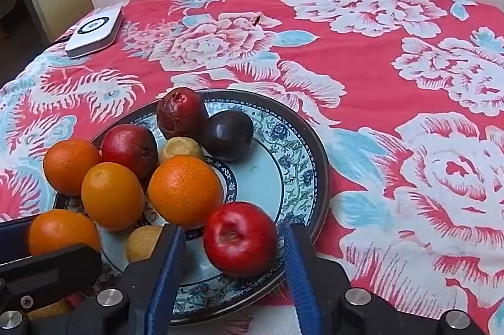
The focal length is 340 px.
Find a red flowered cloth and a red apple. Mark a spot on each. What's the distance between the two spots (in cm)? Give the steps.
Red flowered cloth: pixel (457, 173), depth: about 15.6 cm
Red apple: pixel (240, 239), depth: about 12.1 cm
Difference across the image: about 12.0 cm
Depth difference = 15.6 - 12.1 = 3.5 cm
Straight-line distance = sqrt(difference across the image^2 + depth difference^2) = sqrt(12.0^2 + 3.5^2) = 12.5 cm
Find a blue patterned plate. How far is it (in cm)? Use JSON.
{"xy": [291, 139], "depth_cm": 18.2}
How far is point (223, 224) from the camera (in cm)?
12.5
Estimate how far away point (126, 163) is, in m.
0.169
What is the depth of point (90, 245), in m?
0.128
